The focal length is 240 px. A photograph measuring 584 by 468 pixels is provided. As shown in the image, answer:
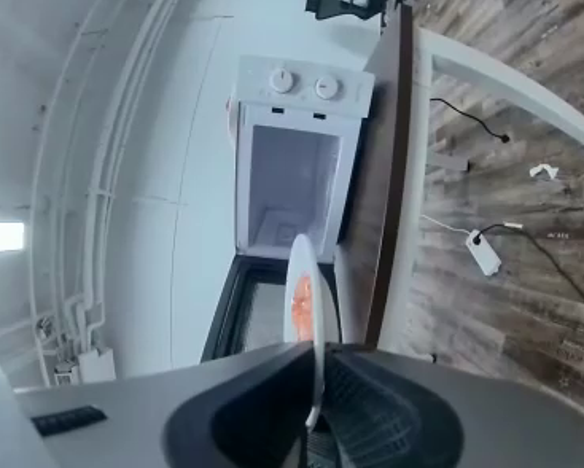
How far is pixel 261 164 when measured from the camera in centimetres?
47.6

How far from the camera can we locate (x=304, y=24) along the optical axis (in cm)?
229.9

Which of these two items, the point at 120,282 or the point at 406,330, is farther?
the point at 120,282

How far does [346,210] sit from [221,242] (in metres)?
2.060

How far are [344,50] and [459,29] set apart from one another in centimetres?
168.0

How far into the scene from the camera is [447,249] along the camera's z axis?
1.142 m

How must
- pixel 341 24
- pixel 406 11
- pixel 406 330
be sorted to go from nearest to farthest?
pixel 406 11
pixel 406 330
pixel 341 24

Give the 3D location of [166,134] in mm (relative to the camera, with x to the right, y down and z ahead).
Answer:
(-1362, -1039, 2331)

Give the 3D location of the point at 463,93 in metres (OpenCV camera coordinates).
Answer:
(0.948, -0.790, 1.015)

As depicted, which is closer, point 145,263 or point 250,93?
point 250,93

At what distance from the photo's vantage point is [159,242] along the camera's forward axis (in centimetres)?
237.6

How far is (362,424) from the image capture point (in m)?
0.076

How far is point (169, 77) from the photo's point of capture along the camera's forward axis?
2.296 metres

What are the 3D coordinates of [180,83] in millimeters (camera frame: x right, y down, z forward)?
(-1277, -1645, 2306)

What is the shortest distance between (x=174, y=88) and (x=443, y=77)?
2626 mm

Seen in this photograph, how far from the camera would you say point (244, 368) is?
81 millimetres

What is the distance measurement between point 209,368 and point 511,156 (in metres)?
1.189

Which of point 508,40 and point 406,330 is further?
point 406,330

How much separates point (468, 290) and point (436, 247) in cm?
36.8

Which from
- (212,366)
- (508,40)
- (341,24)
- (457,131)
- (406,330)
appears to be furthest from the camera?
(341,24)

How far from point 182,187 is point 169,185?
0.471ft

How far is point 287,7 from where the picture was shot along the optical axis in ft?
7.467

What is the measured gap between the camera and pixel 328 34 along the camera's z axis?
231.6cm
